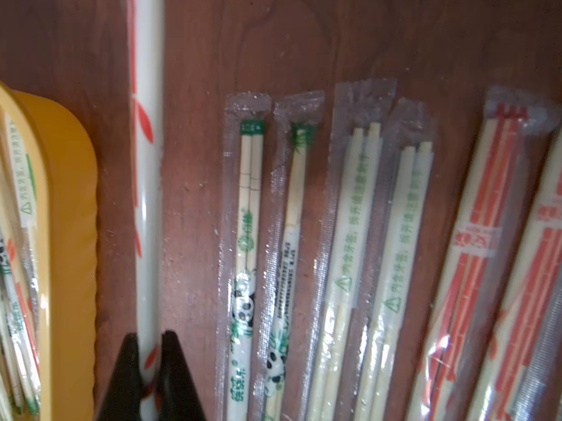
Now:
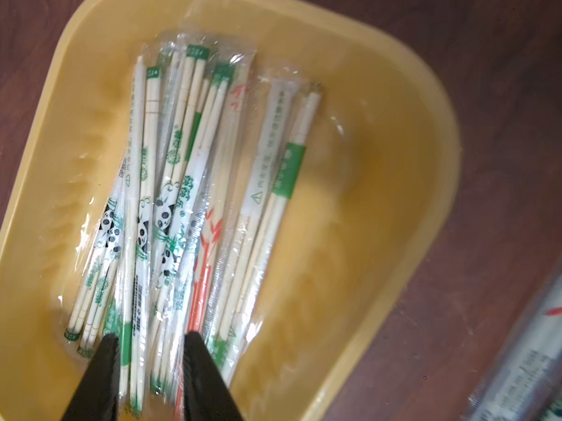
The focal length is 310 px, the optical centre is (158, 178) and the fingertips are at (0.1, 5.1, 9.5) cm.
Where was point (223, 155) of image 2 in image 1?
out of view
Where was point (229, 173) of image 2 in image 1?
[1, 199]
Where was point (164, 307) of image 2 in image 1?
[9, 332]
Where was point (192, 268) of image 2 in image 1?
[14, 289]
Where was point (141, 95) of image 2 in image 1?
out of view
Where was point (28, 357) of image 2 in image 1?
out of view
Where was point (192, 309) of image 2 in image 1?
[25, 324]
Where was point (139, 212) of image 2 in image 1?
out of view
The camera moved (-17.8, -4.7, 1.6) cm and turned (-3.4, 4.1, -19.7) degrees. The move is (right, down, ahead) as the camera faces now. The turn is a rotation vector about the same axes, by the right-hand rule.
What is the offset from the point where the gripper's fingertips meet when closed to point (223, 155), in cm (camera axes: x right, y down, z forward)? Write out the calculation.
Same point in image 1: out of view, so can't triangulate
Depth by eye ~ 16.6 cm
Right of the camera = (x - centre x) * depth / focal length = (223 - 158) * 16.6 / 310 = 3.5 cm
Down from the camera = (y - centre y) * depth / focal length = (155 - 178) * 16.6 / 310 = -1.2 cm
From the fingertips = (right, down, depth) - fingertips = (3.5, -1.2, 16.6) - (0.1, 5.1, 9.5) = (3.4, -6.3, 7.1) cm
Between the fingers? no
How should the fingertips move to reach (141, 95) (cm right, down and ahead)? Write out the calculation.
Same point in image 1: out of view, so can't triangulate
Depth by eye ~ 17.5 cm
Right of the camera ~ -0.9 cm
Down from the camera ~ -4.4 cm
From the fingertips = (right, down, depth) - fingertips = (-0.9, -4.4, 17.5) - (0.1, 5.1, 9.5) = (-1.0, -9.5, 8.0) cm
Between the fingers? no
